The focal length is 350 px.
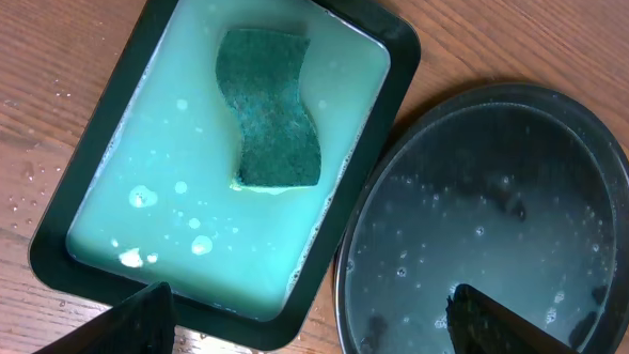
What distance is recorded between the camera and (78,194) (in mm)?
241

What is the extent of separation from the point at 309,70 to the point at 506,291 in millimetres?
299

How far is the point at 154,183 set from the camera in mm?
255

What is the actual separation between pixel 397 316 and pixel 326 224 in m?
0.118

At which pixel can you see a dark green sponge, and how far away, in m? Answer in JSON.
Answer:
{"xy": [269, 107], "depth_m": 0.250}

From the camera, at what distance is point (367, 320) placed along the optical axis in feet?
1.037

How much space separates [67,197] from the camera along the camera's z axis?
23.7 centimetres

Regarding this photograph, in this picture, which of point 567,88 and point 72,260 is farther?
point 567,88

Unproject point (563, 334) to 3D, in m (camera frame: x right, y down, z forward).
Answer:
(0.277, 0.175, 0.383)

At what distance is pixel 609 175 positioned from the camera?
380 mm

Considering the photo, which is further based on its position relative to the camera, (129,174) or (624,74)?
(624,74)

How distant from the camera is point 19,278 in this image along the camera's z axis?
0.241 meters

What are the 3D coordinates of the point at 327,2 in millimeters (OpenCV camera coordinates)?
(10, -138, 275)

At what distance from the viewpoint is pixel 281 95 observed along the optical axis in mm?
252

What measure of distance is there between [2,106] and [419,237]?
338mm

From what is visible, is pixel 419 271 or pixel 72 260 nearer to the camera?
pixel 72 260

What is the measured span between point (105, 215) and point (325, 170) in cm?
16.9

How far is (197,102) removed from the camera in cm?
25.9
